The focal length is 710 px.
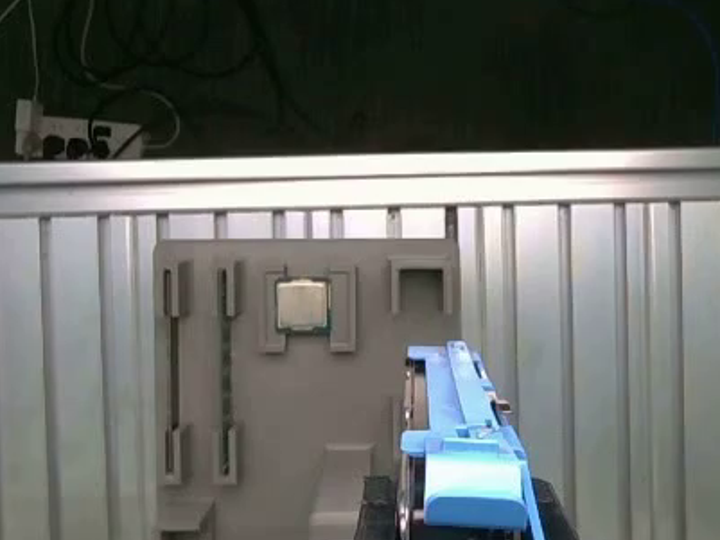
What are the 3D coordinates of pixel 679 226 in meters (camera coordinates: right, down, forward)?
(0.227, -0.030, 0.486)

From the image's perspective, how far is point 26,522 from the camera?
1.701ft

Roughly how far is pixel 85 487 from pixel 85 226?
0.591ft

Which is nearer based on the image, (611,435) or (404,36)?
(611,435)

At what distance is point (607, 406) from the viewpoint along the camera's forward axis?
49.6 centimetres

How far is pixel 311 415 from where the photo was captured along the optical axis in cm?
49.3

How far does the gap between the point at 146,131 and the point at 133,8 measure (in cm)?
23.0

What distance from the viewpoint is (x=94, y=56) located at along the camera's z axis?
4.372ft

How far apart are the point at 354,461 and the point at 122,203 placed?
235mm

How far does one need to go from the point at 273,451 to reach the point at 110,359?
13.0 centimetres

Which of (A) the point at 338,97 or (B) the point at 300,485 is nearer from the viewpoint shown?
(B) the point at 300,485

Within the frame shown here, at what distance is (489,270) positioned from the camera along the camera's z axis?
493 millimetres

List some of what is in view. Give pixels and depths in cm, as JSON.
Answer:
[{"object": "processor chip", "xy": [302, 304], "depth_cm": 47.8}, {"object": "grey fixture block", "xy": [306, 415], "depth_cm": 49.3}, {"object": "power strip", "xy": [60, 126], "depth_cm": 132.8}, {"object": "ribbed aluminium table", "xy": [711, 386], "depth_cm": 49.2}]

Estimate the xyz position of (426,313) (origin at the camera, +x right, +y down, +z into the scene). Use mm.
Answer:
(46, 29, 487)

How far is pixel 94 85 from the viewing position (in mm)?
1335

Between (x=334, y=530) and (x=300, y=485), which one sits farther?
(x=300, y=485)

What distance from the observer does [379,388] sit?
0.489 metres

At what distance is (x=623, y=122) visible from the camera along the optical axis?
1.298 m
